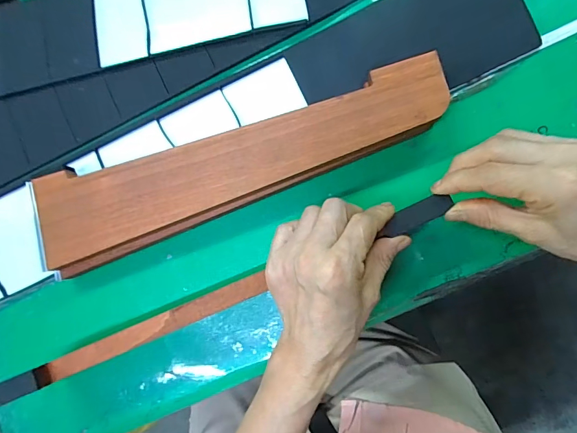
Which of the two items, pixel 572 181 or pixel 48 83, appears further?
pixel 48 83

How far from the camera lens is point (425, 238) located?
0.319m

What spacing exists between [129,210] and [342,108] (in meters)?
0.191

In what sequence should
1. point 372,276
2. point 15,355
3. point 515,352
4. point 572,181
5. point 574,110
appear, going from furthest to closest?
1. point 515,352
2. point 15,355
3. point 574,110
4. point 372,276
5. point 572,181

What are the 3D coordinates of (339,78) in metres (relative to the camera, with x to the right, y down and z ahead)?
(0.044, -0.120, 0.337)

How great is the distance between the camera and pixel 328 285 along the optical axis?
0.761 ft

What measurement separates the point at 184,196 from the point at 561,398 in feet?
3.399

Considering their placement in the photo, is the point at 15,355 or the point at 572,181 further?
the point at 15,355

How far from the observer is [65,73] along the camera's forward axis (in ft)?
1.204

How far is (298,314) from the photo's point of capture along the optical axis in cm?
25.3

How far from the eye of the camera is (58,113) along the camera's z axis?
1.201ft

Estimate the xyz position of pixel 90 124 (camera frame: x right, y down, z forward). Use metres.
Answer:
(-0.185, -0.087, 0.364)

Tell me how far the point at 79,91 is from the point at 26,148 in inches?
2.96

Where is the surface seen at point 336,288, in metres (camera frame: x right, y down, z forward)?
(0.029, 0.043, 0.232)

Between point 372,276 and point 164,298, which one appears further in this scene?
point 164,298

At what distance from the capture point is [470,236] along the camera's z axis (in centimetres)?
31.7

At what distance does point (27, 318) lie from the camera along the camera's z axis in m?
0.359

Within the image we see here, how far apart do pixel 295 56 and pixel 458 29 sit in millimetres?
140

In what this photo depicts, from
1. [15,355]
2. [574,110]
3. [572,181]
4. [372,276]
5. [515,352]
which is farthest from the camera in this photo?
[515,352]

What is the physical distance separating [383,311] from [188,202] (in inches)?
7.21

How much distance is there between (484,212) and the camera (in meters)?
0.250

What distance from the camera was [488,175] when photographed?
233 millimetres

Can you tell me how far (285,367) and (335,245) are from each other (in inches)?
3.49
